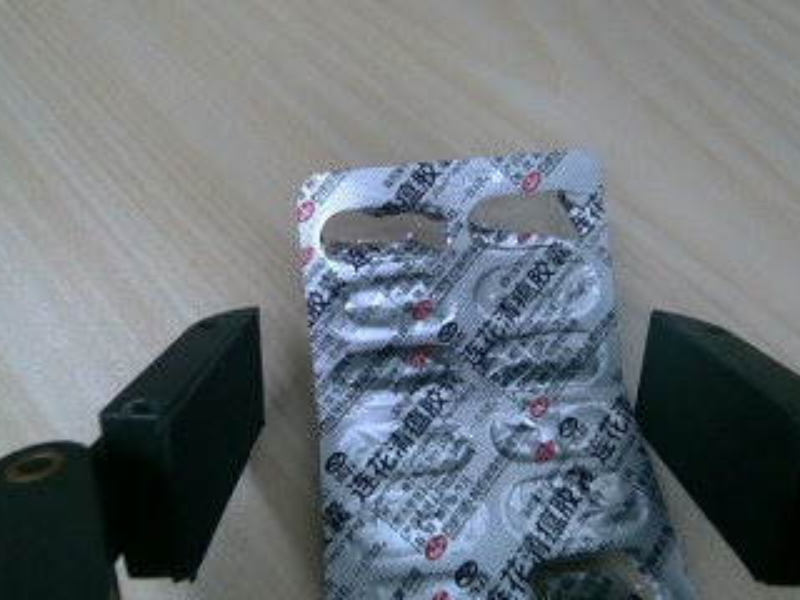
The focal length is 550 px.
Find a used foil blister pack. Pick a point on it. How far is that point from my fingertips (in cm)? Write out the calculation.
Where the fingertips would meet: pixel (439, 331), depth ≈ 11.2 cm
Used foil blister pack: pixel (468, 376), depth ≈ 9.9 cm
Ahead = object depth − fingertip depth = 9.9 − 11.2 = -1.3 cm
Right of the fingertips ≈ 0.4 cm
Down from the fingertips ≈ 0.7 cm
Total distance = √(ahead² + right² + down²) = √((-1.3)² + 0.4² + 0.7²) = 1.5 cm
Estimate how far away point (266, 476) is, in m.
0.103
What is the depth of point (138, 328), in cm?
11.1
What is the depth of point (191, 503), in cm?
6.5
